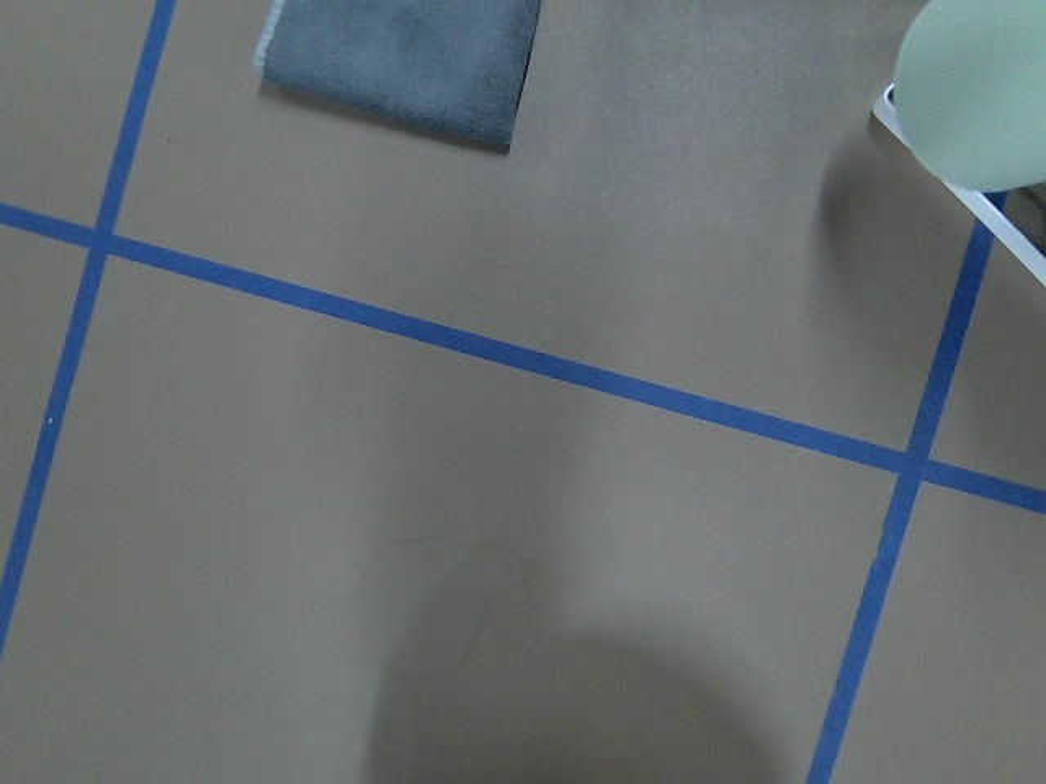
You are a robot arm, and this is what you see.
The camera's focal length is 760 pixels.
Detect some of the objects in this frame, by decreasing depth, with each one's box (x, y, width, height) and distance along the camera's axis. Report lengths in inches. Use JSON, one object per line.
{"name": "gray cloth", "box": [255, 0, 284, 145], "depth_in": 13.6}
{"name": "light green plate", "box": [894, 0, 152, 191], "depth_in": 9.7}

